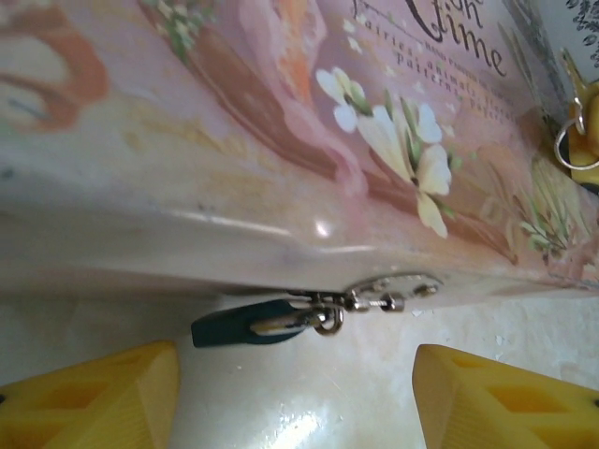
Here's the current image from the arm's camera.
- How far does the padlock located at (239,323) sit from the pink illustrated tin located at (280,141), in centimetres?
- Close to 5.9 centimetres.
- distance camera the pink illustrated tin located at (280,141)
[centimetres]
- Roughly 5.3 centimetres from the viewpoint.
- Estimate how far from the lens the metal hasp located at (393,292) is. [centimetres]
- 8.4 centimetres, roughly.
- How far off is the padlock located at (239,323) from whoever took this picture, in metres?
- Looks like 0.097 metres.
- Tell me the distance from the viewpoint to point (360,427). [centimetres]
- Looks like 15.0 centimetres.
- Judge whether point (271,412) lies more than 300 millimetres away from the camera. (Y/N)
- N
